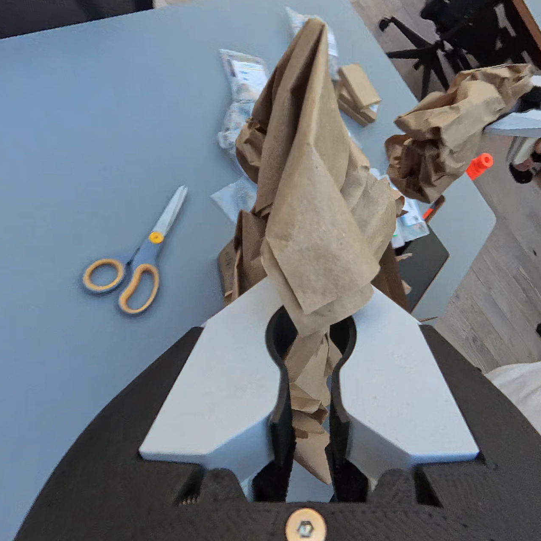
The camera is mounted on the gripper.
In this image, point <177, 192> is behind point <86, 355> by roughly 9 centimetres.
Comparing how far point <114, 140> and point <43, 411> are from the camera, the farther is point <114, 140>.
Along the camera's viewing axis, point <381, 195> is 13 centimetres out.
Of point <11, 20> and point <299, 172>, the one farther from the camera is point <11, 20>.
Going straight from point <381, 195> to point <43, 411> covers 43 centimetres.
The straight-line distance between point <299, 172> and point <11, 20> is 74 centimetres.
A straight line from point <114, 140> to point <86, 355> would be 29 centimetres long.
